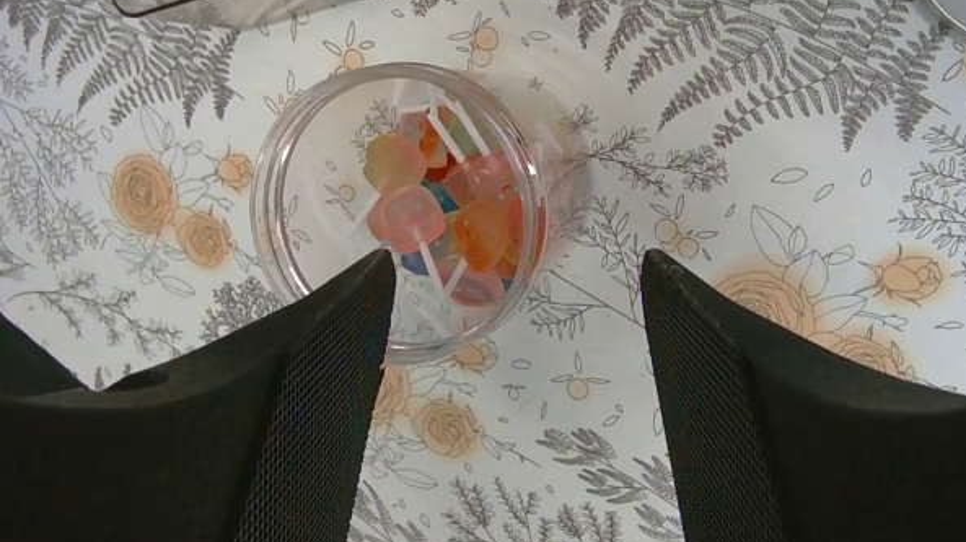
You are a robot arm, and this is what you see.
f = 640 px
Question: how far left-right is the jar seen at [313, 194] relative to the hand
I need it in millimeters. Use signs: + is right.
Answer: -93

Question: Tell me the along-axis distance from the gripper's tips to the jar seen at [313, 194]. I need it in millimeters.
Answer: 99

